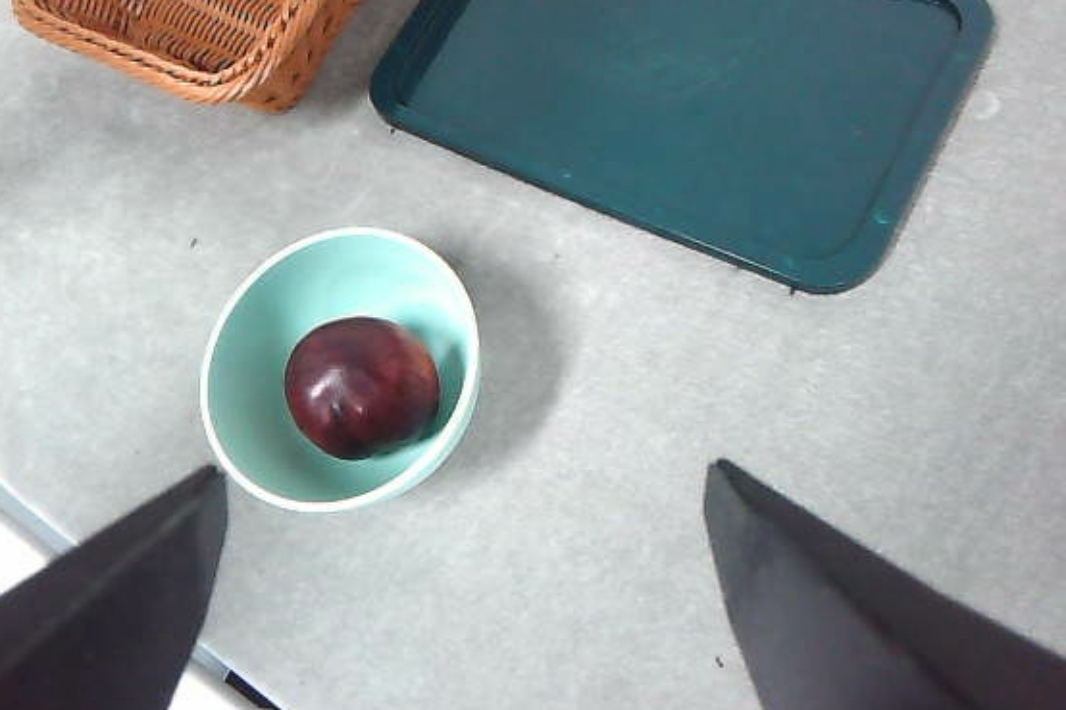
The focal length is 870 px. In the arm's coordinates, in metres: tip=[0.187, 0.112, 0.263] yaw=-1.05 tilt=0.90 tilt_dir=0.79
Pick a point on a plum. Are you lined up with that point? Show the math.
Plum: pixel (362, 385)
Spot straight below the gripper: (662, 646)
Gap right in the image ≈ -0.101 m
Gap up in the image ≈ 0.090 m
Image right, in the arm's axes = (cos(yaw), sin(yaw)) = (cos(-1.05), sin(-1.05)) = (0.498, -0.867)
Image up, in the arm's axes = (-sin(yaw), cos(yaw)) = (0.867, 0.498)
Move = gap right × image right + gap up × image up = -0.101 × (0.498, -0.867) + 0.090 × (0.867, 0.498) = (0.028, 0.132) m
Goal = tip + move = (0.187, 0.112) + (0.028, 0.132) = (0.215, 0.244) m
Length of the move = √(0.028² + 0.132²) = 0.135 m
Lined up (within 0.02 m)? 0.135 ≥ 0.02, so no
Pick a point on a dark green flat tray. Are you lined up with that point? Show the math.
Dark green flat tray: pixel (682, 74)
Spot straight below the gripper: (662, 646)
Gap right in the image ≈ 0.035 m
Gap up in the image ≈ 0.253 m
Image right, in the arm's axes = (cos(yaw), sin(yaw)) = (cos(-1.05), sin(-1.05)) = (0.498, -0.867)
Image up, in the arm's axes = (-sin(yaw), cos(yaw)) = (0.867, 0.498)
Move = gap right × image right + gap up × image up = 0.035 × (0.498, -0.867) + 0.253 × (0.867, 0.498) = (0.237, 0.096) m
Goal = tip + move = (0.187, 0.112) + (0.237, 0.096) = (0.424, 0.208) m
Length of the move = √(0.237² + 0.096²) = 0.256 m
Lined up (within 0.02 m)? 0.256 ≥ 0.02, so no
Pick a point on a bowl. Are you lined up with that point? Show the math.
Bowl: pixel (249, 333)
Spot straight below the gripper: (662, 646)
Gap right in the image ≈ -0.161 m
Gap up in the image ≈ 0.123 m
Image right, in the arm's axes = (cos(yaw), sin(yaw)) = (cos(-1.05), sin(-1.05)) = (0.498, -0.867)
Image up, in the arm's axes = (-sin(yaw), cos(yaw)) = (0.867, 0.498)
Move = gap right × image right + gap up × image up = -0.161 × (0.498, -0.867) + 0.123 × (0.867, 0.498) = (0.026, 0.201) m
Goal = tip + move = (0.187, 0.112) + (0.026, 0.201) = (0.213, 0.313) m
Length of the move = √(0.026² + 0.201²) = 0.203 m
Lined up (within 0.02 m)? 0.203 ≥ 0.02, so no
